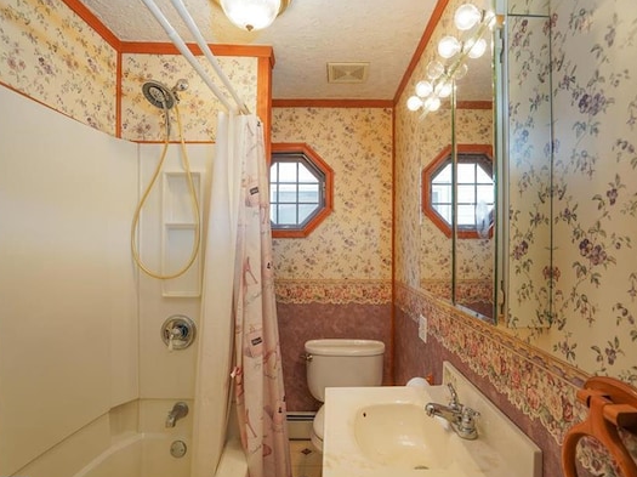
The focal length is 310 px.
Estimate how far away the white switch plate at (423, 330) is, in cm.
150.5
